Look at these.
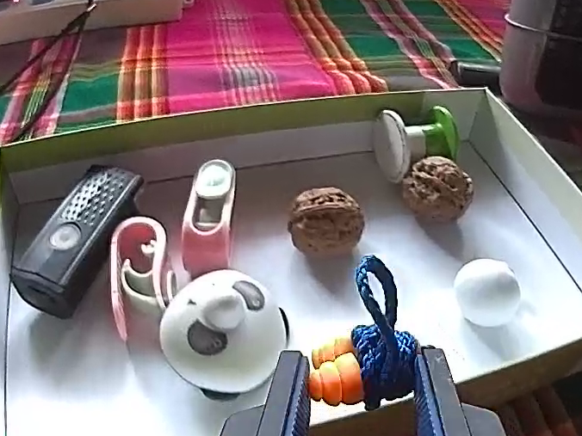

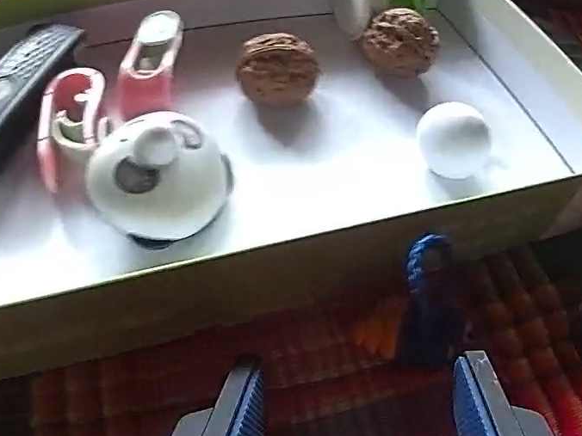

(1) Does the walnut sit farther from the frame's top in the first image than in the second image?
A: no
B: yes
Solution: B: yes
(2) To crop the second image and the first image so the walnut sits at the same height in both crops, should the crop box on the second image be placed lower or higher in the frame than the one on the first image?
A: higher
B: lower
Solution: A: higher
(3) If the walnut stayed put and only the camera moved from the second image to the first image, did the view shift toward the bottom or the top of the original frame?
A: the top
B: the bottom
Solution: A: the top
